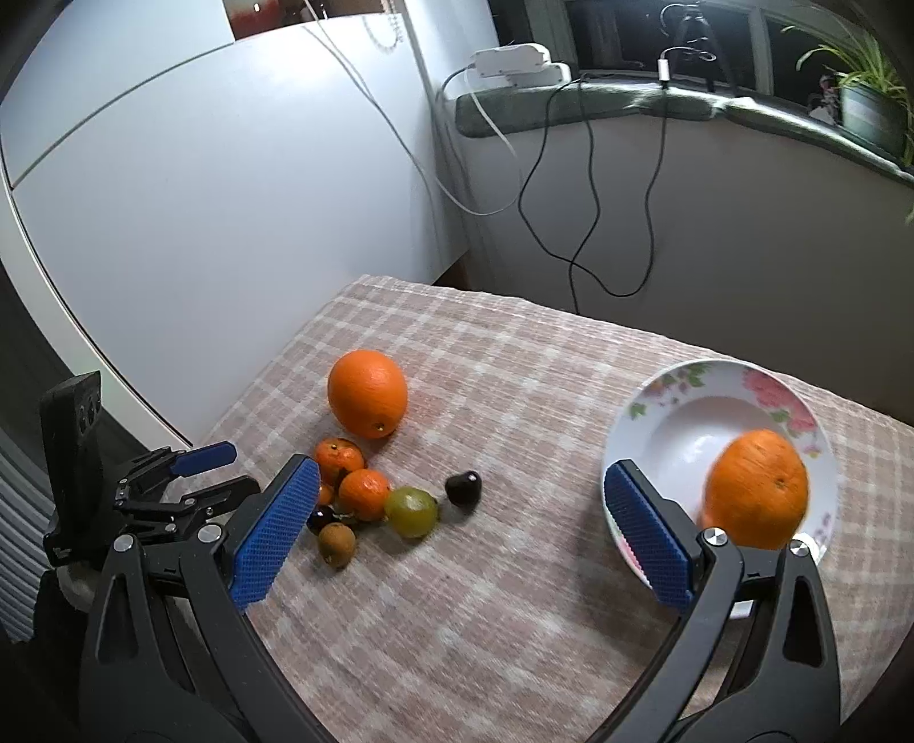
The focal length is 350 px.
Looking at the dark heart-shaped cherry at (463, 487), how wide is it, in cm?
2.4 centimeters

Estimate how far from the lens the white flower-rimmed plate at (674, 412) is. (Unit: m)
0.210 meters

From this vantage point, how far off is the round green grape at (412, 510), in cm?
20.7 centimeters

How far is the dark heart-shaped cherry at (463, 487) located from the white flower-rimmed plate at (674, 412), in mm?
154 millimeters

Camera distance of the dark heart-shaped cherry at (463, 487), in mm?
217 millimeters

